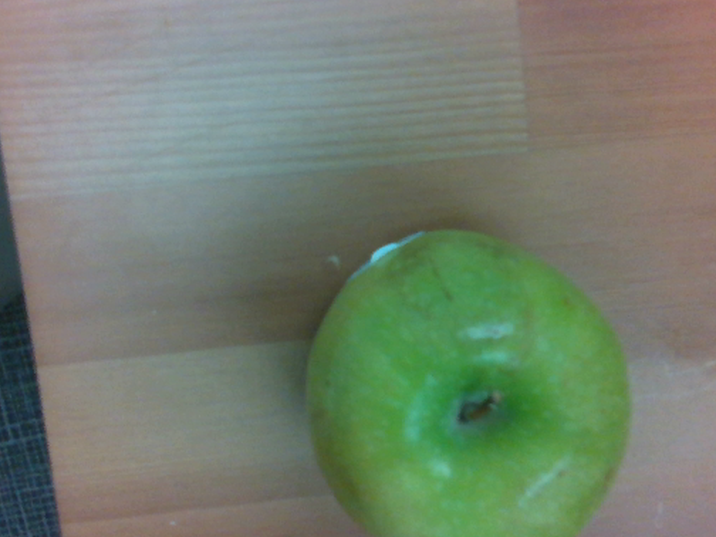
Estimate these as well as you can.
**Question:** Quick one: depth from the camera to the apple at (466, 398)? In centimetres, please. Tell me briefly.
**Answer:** I'd estimate 17.7 cm.

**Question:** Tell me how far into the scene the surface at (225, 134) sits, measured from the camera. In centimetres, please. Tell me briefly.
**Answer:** 20.6 cm or so.

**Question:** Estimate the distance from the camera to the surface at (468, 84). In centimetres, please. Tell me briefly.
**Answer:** About 20.8 cm.

